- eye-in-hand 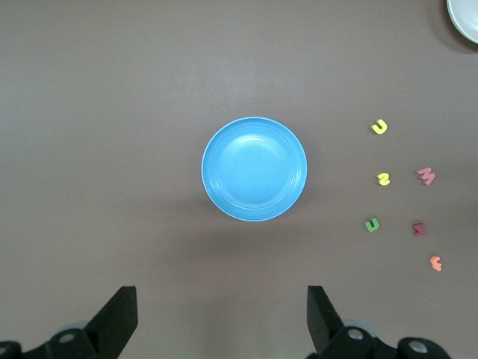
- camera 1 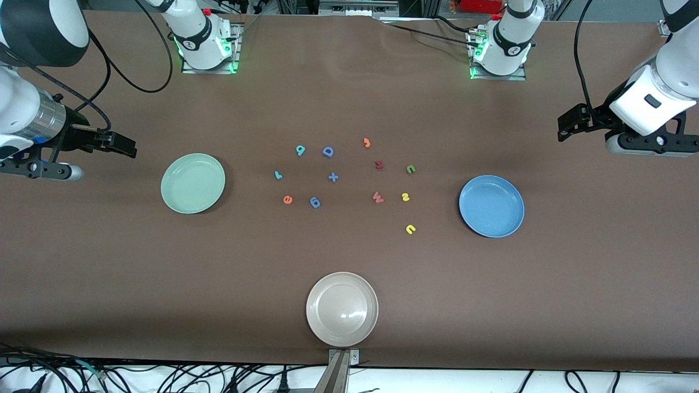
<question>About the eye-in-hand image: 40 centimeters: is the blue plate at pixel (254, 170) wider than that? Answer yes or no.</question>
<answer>no</answer>
